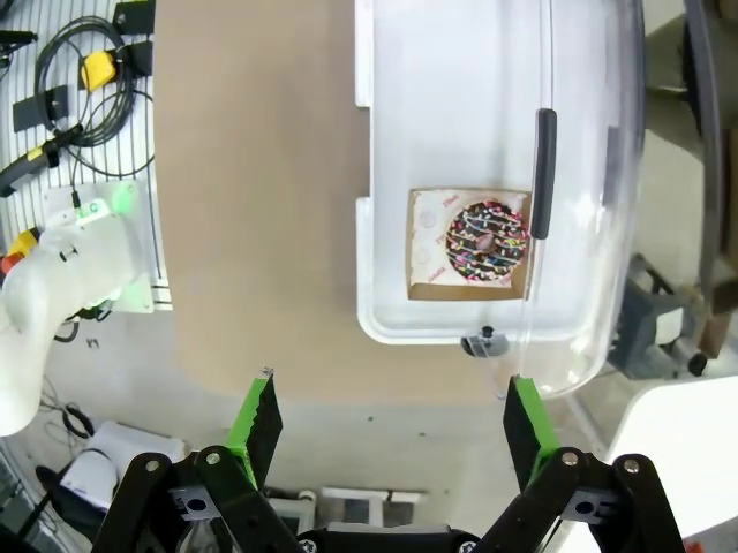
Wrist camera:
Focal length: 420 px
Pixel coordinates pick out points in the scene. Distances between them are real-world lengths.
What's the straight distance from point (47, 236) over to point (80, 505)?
Best guess: 1.447 metres.
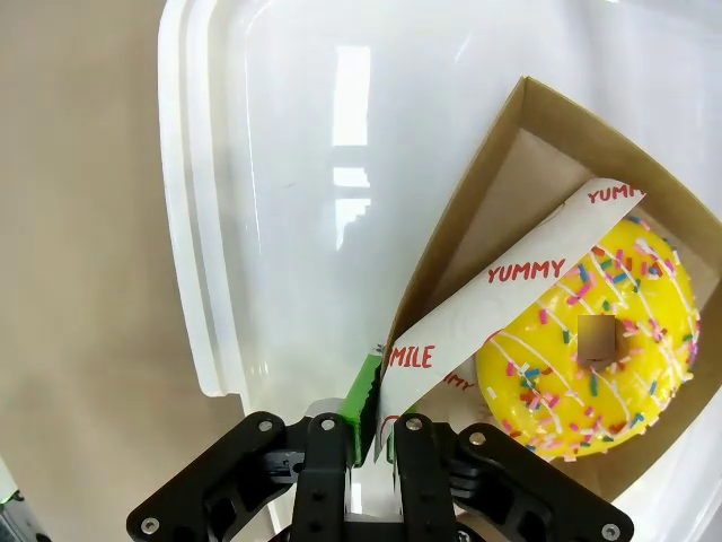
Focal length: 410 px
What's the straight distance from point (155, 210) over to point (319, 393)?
Best guess: 0.107 metres.
